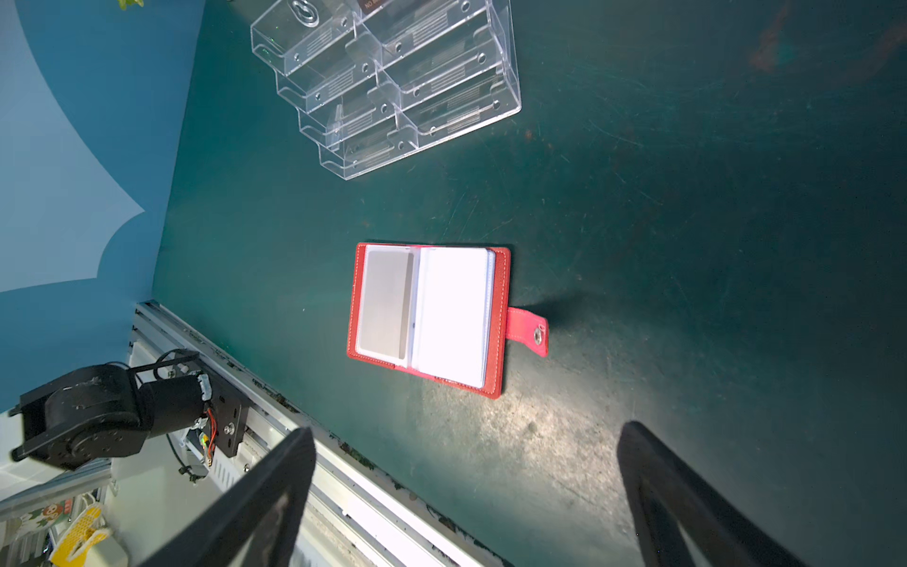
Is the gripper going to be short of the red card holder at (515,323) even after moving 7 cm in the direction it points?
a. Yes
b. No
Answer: a. Yes
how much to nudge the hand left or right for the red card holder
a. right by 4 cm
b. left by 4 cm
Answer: a. right by 4 cm
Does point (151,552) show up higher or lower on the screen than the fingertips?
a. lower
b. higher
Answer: a. lower
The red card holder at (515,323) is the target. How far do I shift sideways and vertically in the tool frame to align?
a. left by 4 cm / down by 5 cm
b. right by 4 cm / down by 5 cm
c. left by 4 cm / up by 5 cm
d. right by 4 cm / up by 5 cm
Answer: b. right by 4 cm / down by 5 cm
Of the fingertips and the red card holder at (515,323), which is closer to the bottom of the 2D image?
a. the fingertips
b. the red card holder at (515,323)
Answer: a. the fingertips
